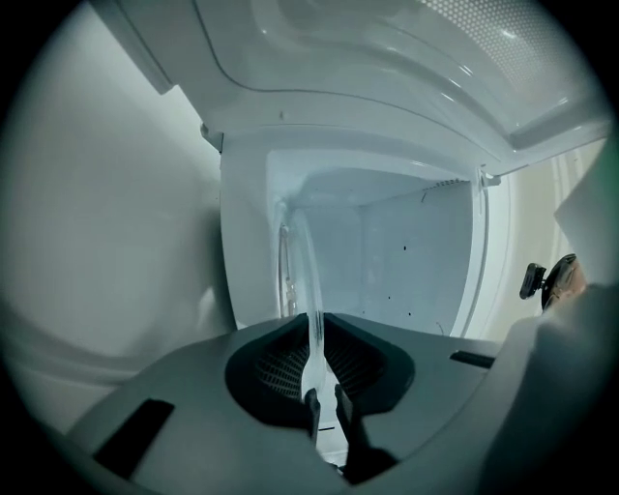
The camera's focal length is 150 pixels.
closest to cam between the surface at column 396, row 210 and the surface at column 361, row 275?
the surface at column 396, row 210
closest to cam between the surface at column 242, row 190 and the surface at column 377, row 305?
the surface at column 242, row 190
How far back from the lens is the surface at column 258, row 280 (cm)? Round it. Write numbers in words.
nine centimetres
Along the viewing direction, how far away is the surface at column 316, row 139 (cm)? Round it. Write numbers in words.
seven centimetres
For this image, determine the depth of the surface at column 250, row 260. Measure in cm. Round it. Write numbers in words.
eight centimetres
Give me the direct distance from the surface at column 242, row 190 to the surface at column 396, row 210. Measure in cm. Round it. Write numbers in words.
twenty-four centimetres
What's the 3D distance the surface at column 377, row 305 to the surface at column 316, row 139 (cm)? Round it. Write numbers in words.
thirty-three centimetres
